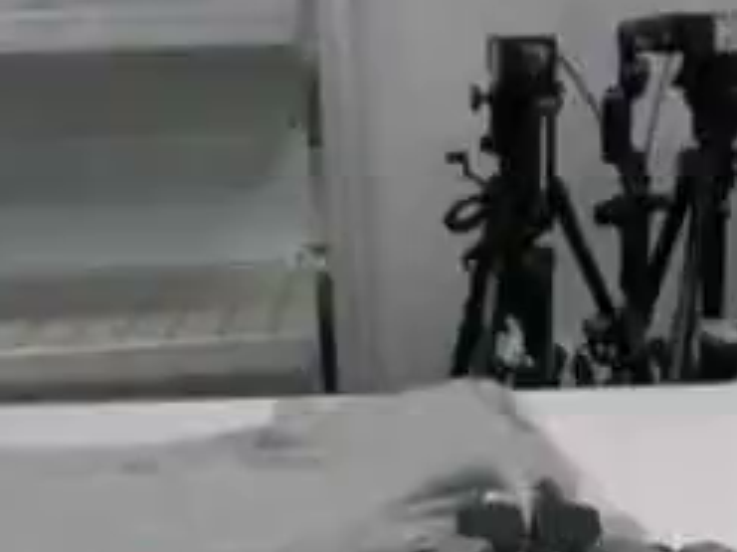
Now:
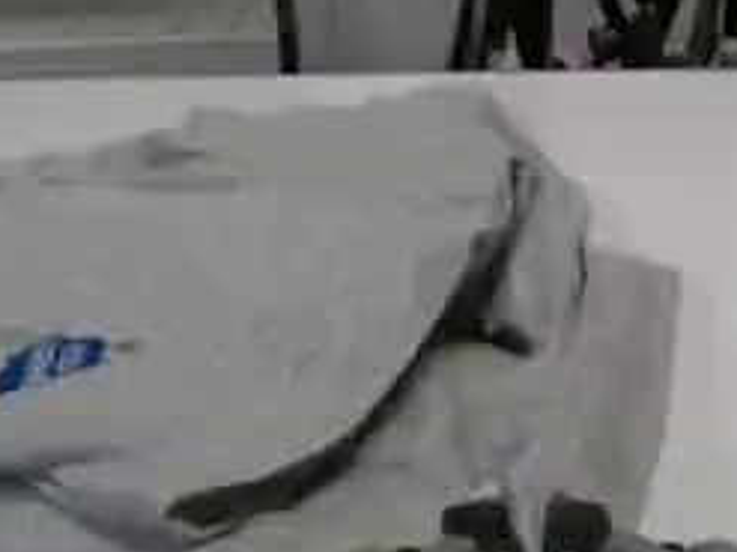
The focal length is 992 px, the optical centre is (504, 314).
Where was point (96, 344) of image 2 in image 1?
out of view
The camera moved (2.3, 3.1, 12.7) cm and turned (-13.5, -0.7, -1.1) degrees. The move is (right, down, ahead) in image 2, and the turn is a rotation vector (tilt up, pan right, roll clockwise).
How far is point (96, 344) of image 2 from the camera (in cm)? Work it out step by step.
Same point in image 1: out of view, so can't triangulate
Depth by eye ≈ 33.0 cm
